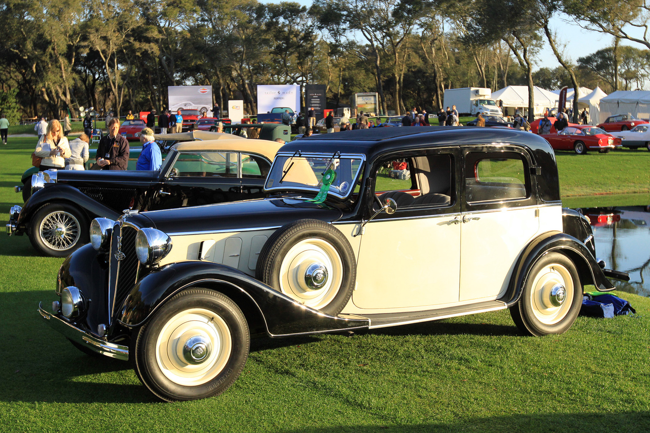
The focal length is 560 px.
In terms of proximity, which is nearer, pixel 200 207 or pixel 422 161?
pixel 200 207

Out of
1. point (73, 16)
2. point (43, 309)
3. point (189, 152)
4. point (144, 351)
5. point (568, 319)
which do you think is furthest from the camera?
point (73, 16)

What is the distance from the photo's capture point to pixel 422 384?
3.99 m

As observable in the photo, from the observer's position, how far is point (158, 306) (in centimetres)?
352

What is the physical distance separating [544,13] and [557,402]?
3735cm

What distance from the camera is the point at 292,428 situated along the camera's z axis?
336 cm

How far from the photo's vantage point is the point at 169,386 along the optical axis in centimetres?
362

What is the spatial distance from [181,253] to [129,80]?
217 ft

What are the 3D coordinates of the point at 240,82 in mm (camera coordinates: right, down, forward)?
(-10097, -16069, 67375)

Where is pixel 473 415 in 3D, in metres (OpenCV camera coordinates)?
(0.93, 1.25, 3.53)

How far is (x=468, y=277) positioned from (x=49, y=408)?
3244mm

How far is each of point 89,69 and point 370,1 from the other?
104 feet

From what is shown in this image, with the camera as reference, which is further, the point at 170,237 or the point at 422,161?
the point at 422,161

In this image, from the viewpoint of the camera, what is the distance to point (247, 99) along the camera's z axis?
210 ft

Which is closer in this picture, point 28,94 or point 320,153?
point 320,153

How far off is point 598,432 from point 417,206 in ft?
6.62

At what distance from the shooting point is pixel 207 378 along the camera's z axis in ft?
12.3

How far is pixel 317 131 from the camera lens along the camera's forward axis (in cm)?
2728

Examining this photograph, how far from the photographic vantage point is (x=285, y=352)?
15.2ft

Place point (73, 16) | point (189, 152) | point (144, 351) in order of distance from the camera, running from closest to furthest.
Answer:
point (144, 351)
point (189, 152)
point (73, 16)

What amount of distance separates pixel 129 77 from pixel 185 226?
63.6 m

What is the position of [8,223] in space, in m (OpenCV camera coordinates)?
(-4.45, 0.10, 7.92)

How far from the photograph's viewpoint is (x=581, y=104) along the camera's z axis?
45531 mm
